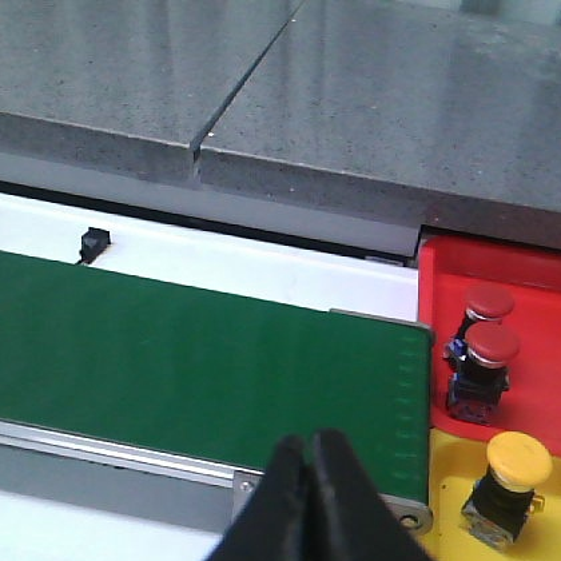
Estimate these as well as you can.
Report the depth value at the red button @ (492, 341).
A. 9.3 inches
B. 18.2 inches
B
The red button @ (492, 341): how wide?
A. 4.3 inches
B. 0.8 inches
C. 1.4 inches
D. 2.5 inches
C
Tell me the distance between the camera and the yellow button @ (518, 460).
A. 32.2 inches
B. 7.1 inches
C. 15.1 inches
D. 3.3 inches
C
